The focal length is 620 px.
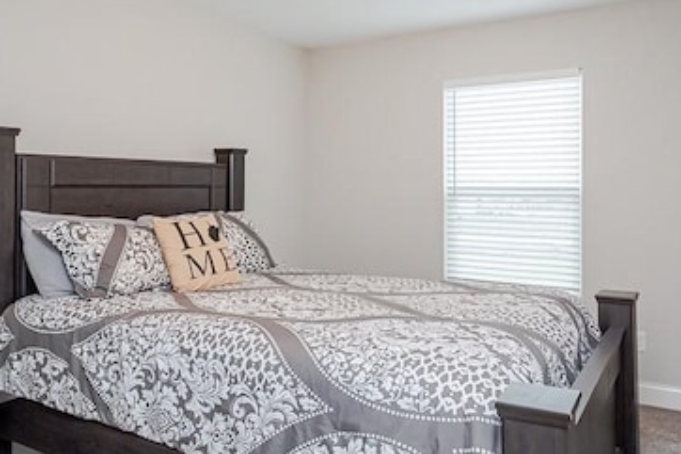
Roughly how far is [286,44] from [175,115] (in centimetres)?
132

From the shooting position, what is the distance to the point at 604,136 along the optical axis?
3705mm

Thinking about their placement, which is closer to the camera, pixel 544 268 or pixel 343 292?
pixel 343 292

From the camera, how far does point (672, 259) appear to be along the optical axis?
357 cm

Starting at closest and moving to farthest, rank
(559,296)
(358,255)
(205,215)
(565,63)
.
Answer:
(559,296) < (205,215) < (565,63) < (358,255)

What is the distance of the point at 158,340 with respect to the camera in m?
2.12

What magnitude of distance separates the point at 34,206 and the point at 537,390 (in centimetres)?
227

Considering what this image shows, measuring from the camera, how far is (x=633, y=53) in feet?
11.8

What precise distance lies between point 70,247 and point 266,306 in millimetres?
899

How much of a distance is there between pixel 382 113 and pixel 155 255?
2.26m

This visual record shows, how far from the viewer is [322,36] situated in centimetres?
441

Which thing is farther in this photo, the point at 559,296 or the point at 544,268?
the point at 544,268

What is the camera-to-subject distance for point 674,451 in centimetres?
302

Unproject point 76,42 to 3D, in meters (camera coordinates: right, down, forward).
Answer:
(-1.33, -0.93, 3.04)

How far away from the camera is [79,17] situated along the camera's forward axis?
9.98 ft

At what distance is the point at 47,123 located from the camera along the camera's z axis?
2.92 meters

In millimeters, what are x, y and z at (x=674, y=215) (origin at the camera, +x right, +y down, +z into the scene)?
(1890, -69, 3549)

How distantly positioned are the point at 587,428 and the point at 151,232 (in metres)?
1.97

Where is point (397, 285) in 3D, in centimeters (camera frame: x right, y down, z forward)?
(27, 27, 292)

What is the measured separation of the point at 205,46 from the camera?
12.5 ft

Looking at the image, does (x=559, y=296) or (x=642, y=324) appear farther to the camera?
(x=642, y=324)

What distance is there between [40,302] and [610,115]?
3.21 meters

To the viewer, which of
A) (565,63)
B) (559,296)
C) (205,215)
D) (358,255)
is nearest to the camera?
(559,296)
